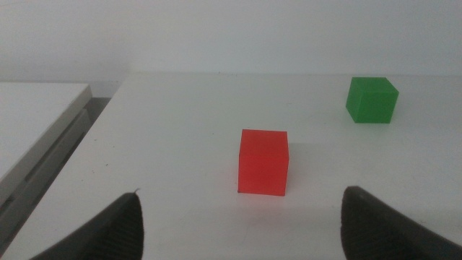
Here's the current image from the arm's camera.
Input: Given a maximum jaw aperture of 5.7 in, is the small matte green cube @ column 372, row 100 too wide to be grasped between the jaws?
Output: no
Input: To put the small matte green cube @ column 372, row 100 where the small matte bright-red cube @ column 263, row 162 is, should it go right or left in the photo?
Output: left
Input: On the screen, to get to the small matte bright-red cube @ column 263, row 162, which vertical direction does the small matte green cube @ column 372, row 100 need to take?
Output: down
